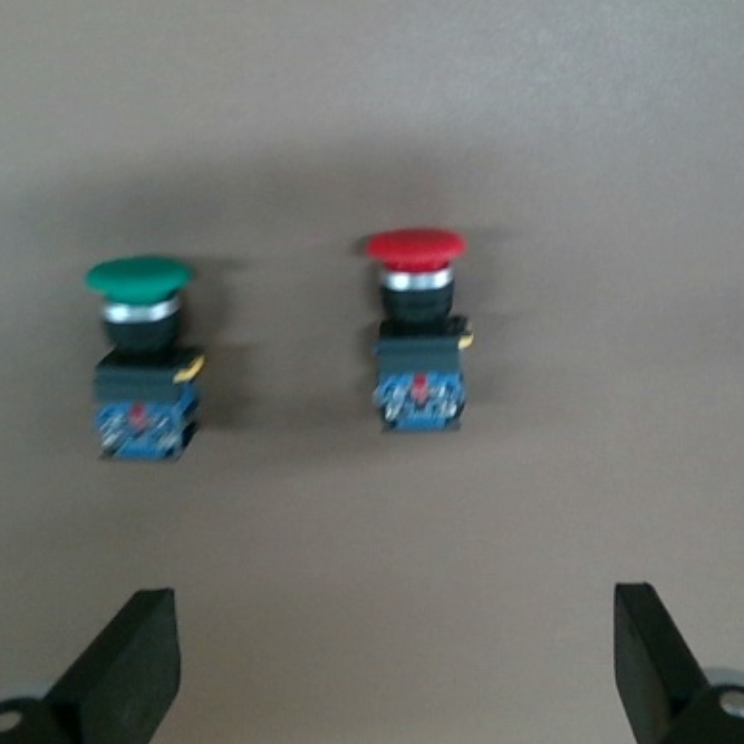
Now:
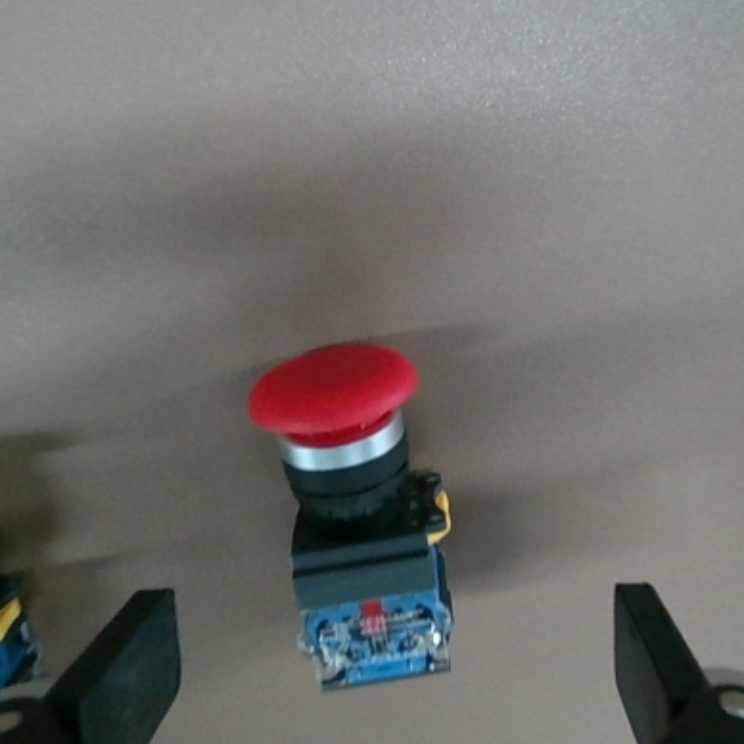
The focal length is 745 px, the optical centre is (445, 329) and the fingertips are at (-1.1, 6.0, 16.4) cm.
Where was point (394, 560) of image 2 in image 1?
[437, 351]
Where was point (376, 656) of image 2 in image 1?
[417, 414]
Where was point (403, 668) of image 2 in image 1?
[432, 424]
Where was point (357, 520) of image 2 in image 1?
[419, 324]
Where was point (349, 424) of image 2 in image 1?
[422, 261]
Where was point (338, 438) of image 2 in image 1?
[414, 269]
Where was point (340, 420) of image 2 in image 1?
[417, 258]
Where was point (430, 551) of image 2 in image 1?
[459, 350]
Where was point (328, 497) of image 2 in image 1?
[404, 307]
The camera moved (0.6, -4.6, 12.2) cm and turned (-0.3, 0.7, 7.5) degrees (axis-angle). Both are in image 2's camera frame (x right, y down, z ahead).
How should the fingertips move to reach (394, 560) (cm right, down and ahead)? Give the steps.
In image 1: (437, 351)
Lens distortion: small
With the camera's turn undone = (437, 351) rotated by (0.3, -0.7, -7.5) degrees = (431, 349)
Shift in y = 349 - 560 = -211 px
Pixels from centre = 349 - 329 = 20 px
Depth = (focal length × move down - pixels from centre × move ahead) / shift = (745 × (-4.6) - 20 × 12.2) / (-211) = (-3427 - 244) / (-211) = -3671 / (-211) = 17.4 cm
Right of the camera = (x - centre x) × depth / focal length = (394 - 445) × 17.4 / 745 = -1.2 cm
Down from the camera = (y - centre y) × depth / focal length = (560 - 329) × 17.4 / 745 = 5.4 cm
Offset = (right, down, depth) - fingertips = (-1.2, 5.4, 17.4) - (-1.1, 6.0, 16.4) = (-0.1, -0.6, 1.0) cm
Between the fingers? maybe
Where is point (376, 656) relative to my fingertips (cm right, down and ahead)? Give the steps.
In image 1: (417, 414)
Lens distortion: small
With the camera's turn undone = (417, 414) rotated by (0.3, -0.7, -7.5) degrees = (419, 414)
Shift in y = 414 - 656 = -242 px
Pixels from centre = 414 - 329 = 85 px
Depth = (focal length × move down - pixels from centre × move ahead) / shift = (745 × (-4.6) - 85 × 12.2) / (-242) = (-3427 - 1037) / (-242) = -4464 / (-242) = 18.4 cm
Right of the camera = (x - centre x) × depth / focal length = (376 - 445) × 18.4 / 745 = -1.7 cm
Down from the camera = (y - centre y) × depth / focal length = (656 - 329) × 18.4 / 745 = 8.1 cm
Offset = (right, down, depth) - fingertips = (-1.7, 8.1, 18.4) - (-1.1, 6.0, 16.4) = (-0.6, 2.1, 2.0) cm
Between the fingers? no
